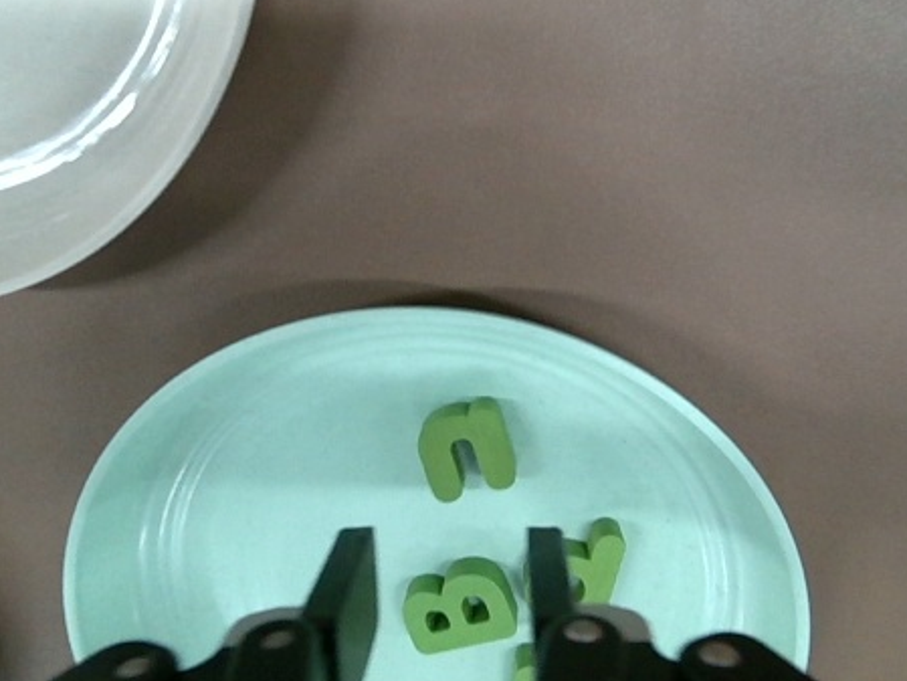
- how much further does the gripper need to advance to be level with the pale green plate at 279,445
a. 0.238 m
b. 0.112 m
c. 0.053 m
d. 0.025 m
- c
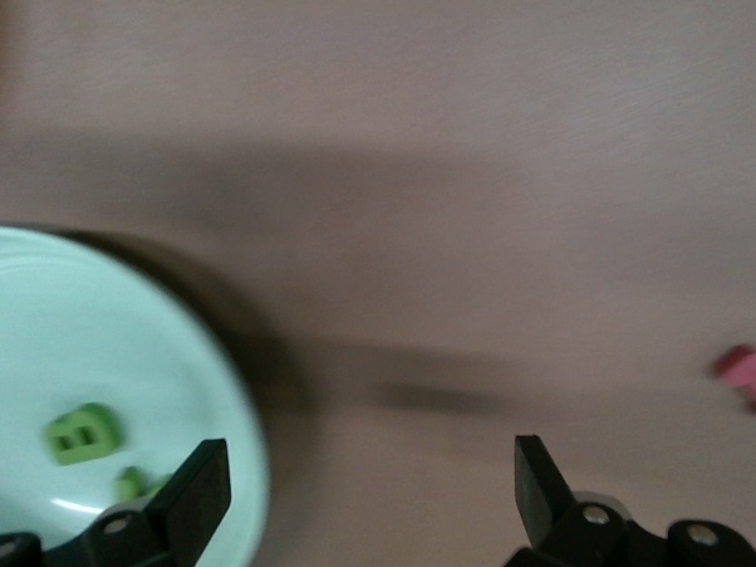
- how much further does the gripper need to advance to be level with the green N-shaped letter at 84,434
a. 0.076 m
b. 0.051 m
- b
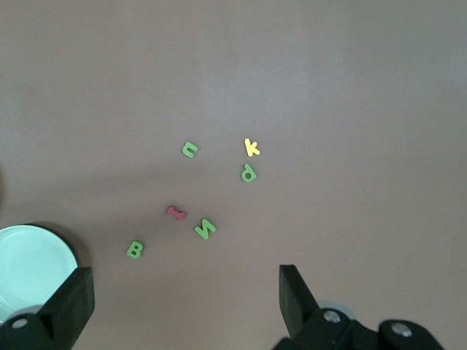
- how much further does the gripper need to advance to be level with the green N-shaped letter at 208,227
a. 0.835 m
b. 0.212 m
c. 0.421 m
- c
